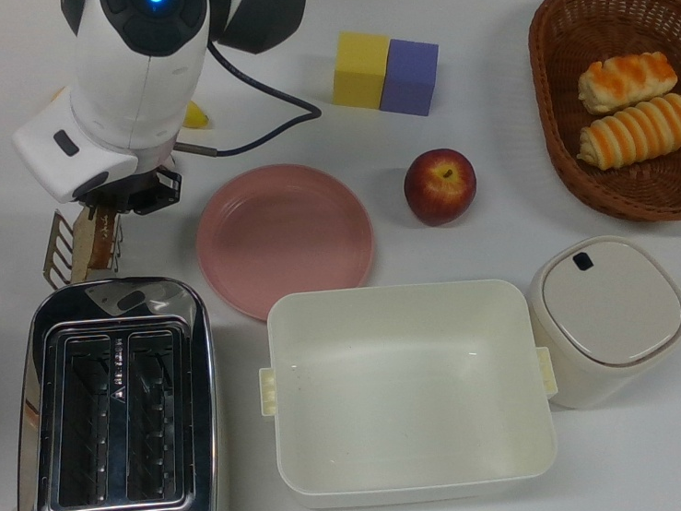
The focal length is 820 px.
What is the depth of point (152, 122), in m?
0.590
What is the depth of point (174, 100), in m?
0.572
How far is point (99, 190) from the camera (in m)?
0.711
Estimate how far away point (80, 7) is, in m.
0.573
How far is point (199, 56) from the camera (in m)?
0.551
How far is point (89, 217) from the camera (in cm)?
83.1
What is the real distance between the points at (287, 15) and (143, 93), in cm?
14.0
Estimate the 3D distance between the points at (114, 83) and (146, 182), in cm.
17.9
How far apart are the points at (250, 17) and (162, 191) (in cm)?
22.1
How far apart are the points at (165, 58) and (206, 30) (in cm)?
3.6
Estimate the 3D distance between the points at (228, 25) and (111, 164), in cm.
13.8
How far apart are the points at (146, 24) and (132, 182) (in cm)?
20.2
